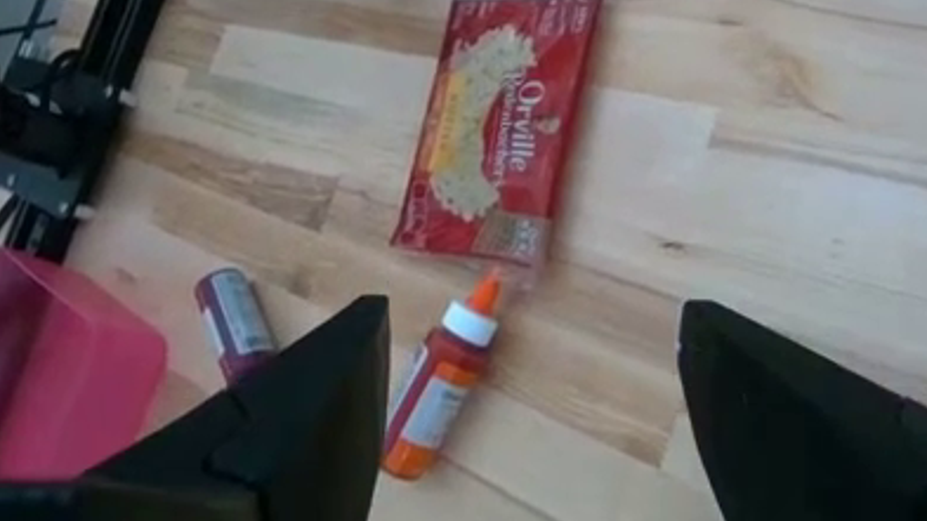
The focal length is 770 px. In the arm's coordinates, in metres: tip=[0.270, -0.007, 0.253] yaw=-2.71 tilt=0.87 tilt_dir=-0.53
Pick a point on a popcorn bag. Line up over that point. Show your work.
Popcorn bag: pixel (508, 78)
Where the gripper would land: (852, 411)
Error right in the image ≈ -0.151 m
Error up in the image ≈ 0.188 m
Image right, in the arm's axes = (cos(yaw), sin(yaw)) = (cos(-2.71), sin(-2.71)) = (-0.908, -0.418)
Image up, in the arm's axes = (-sin(yaw), cos(yaw)) = (0.418, -0.908)
Move = error right * image right + error up * image up = -0.151 * (-0.908, -0.418) + 0.188 * (0.418, -0.908) = (0.216, -0.108) m
New position = tip + move = (0.270, -0.007) + (0.216, -0.108) = (0.486, -0.115) m
Distance to move = sqrt(0.216^2 + (-0.108)^2) = 0.241 m
Lined up already (within 0.02 m)? 0.241 >= 0.02, so no
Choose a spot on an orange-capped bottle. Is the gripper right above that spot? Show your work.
Orange-capped bottle: pixel (446, 368)
Where the gripper would land: (852, 411)
Error right in the image ≈ -0.183 m
Error up in the image ≈ 0.025 m
Image right, in the arm's axes = (cos(yaw), sin(yaw)) = (cos(-2.71), sin(-2.71)) = (-0.908, -0.418)
Image up, in the arm's axes = (-sin(yaw), cos(yaw)) = (0.418, -0.908)
Move = error right * image right + error up * image up = -0.183 * (-0.908, -0.418) + 0.025 * (0.418, -0.908) = (0.177, 0.054) m
New position = tip + move = (0.270, -0.007) + (0.177, 0.054) = (0.447, 0.047) m
Distance to move = sqrt(0.177^2 + 0.054^2) = 0.185 m
Lined up (within 0.02 m)? 0.185 >= 0.02, so no
